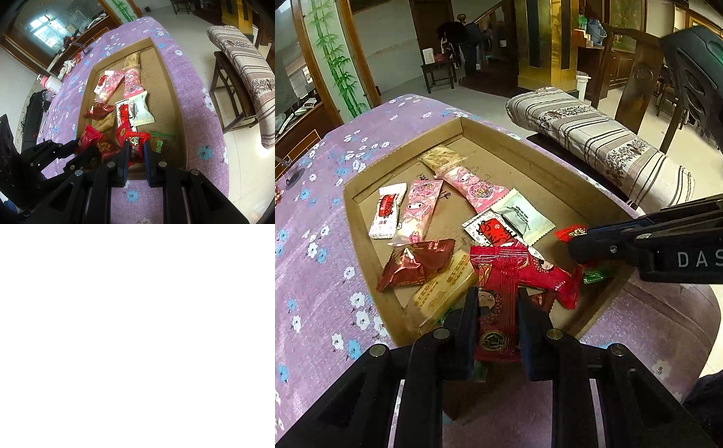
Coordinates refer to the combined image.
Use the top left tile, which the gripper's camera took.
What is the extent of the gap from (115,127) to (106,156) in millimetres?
64

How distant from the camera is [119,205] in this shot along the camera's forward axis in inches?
5.38

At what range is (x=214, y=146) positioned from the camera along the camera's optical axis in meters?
0.113

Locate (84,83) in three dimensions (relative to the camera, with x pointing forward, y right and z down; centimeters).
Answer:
(35.4, -19.8, -12.1)

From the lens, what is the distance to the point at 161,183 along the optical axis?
0.066 meters

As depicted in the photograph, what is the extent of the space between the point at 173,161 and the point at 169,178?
7.7cm

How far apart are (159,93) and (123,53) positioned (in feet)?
0.588

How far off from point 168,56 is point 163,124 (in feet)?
0.534

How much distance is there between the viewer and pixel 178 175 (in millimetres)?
63

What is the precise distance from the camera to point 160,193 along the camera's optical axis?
12.2cm

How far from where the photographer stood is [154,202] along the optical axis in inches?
4.62

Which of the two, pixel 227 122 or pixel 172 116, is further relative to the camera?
pixel 227 122

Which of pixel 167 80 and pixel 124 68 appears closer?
pixel 167 80

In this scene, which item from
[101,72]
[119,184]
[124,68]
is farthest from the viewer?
[101,72]

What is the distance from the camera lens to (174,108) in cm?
15.9

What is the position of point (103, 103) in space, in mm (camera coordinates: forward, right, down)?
(230, -76, -28)

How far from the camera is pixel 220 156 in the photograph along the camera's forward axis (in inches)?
4.10
